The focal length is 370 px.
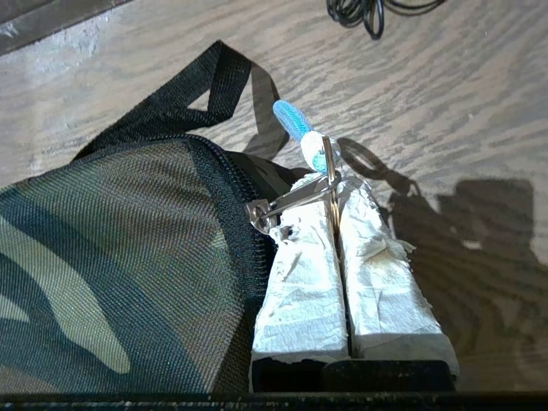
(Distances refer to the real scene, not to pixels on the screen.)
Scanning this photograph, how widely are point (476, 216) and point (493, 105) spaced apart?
0.089 meters

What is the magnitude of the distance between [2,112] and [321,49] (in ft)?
1.125

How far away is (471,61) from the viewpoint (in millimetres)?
282

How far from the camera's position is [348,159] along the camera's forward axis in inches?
11.86

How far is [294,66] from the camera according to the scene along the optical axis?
31.7cm

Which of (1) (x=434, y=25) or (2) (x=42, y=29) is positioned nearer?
(1) (x=434, y=25)

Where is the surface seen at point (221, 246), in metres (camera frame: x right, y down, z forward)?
(-0.021, 0.017, 0.152)

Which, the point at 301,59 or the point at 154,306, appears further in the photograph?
the point at 301,59

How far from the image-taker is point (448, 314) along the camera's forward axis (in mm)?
279

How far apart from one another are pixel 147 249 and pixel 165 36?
0.268 metres

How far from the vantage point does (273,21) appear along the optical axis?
0.326 metres

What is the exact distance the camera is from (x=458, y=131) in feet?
0.925

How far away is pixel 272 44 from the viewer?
1.062ft

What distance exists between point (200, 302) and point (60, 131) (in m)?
0.317

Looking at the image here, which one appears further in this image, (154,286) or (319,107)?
(319,107)

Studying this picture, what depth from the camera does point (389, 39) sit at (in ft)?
0.978

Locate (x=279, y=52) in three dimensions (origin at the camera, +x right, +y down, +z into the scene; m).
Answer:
(0.006, -0.134, 0.321)

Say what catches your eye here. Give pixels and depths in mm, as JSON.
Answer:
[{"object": "bag", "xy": [76, 257], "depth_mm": 173}]
